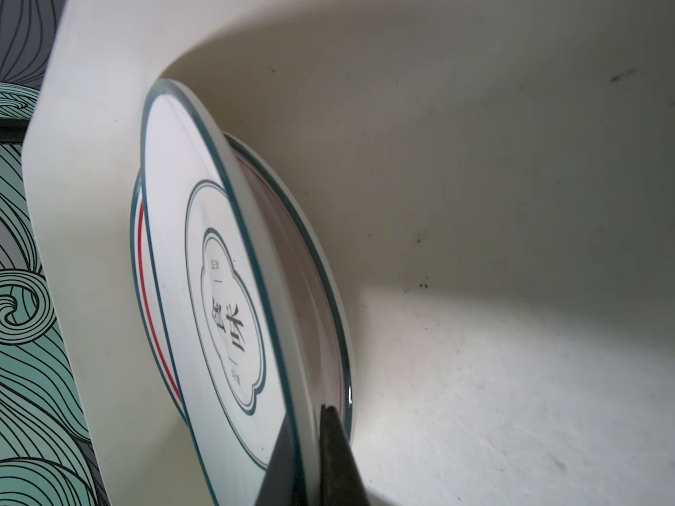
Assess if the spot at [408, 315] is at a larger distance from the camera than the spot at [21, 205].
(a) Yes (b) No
b
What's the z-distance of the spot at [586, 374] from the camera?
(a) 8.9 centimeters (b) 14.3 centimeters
a
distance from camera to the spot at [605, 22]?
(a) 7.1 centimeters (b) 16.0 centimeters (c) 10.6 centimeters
a
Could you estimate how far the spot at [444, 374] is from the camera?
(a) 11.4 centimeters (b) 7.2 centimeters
a
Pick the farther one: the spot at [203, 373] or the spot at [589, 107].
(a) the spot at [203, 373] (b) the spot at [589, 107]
a
